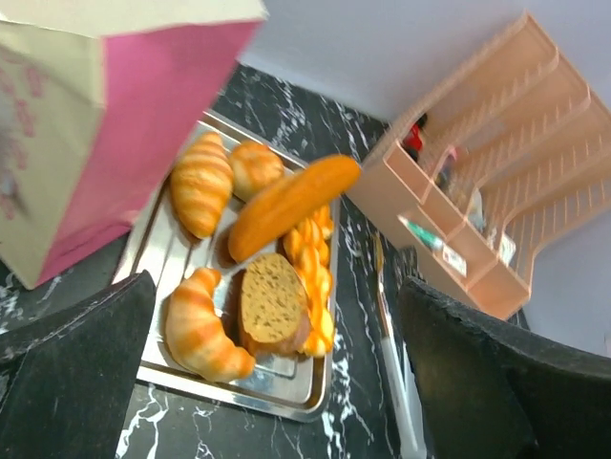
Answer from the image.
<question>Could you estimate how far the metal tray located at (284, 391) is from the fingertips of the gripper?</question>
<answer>32.6 centimetres</answer>
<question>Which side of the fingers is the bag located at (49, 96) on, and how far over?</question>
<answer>left: 10.7 centimetres</answer>
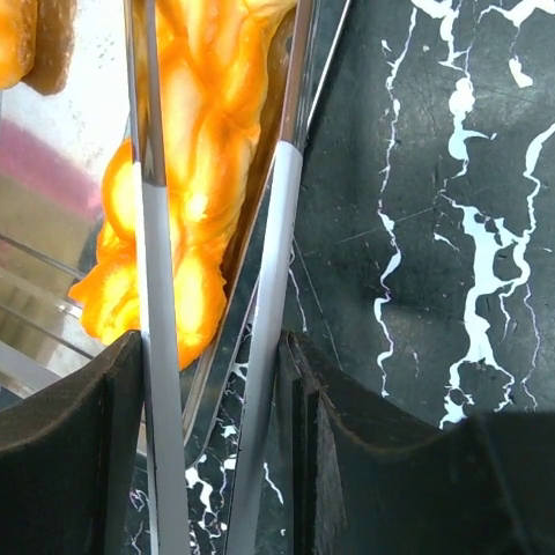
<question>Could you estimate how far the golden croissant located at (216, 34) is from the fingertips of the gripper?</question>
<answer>11.4 centimetres</answer>
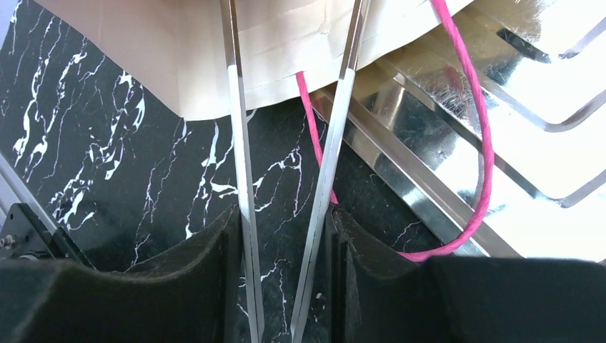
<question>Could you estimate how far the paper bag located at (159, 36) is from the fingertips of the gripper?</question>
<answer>11.7 centimetres</answer>
